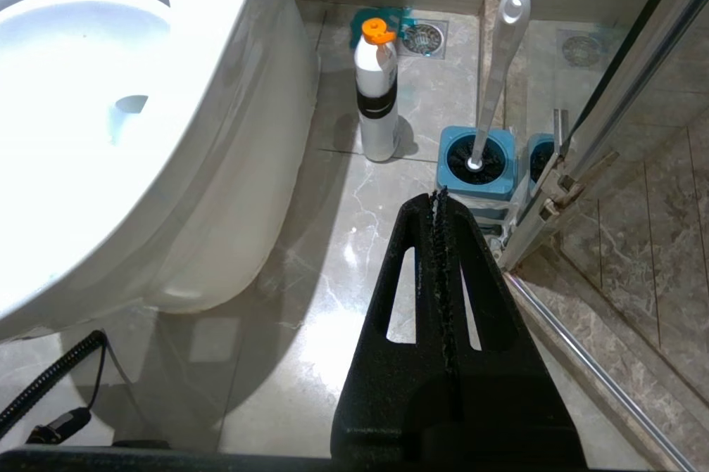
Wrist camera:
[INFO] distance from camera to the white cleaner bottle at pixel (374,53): 0.602 metres
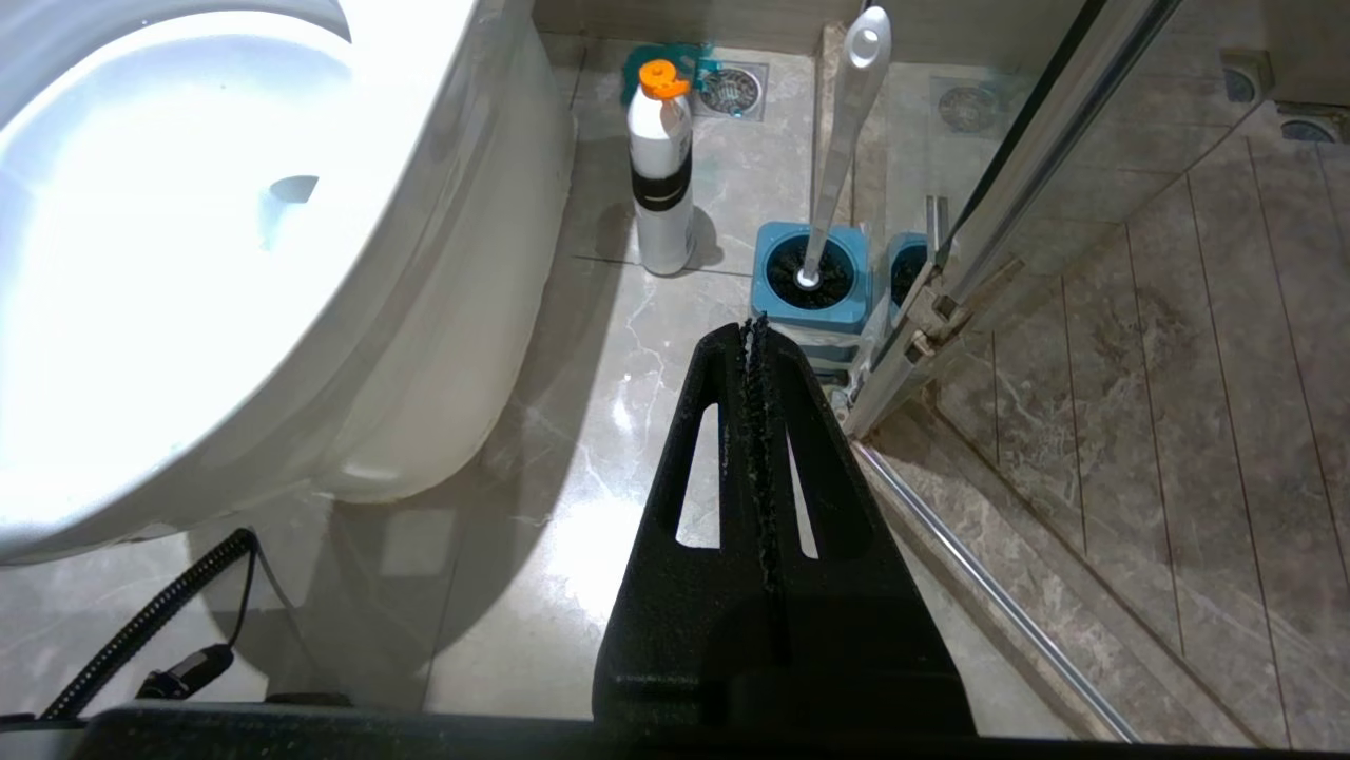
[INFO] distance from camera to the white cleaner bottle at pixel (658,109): 0.600 metres
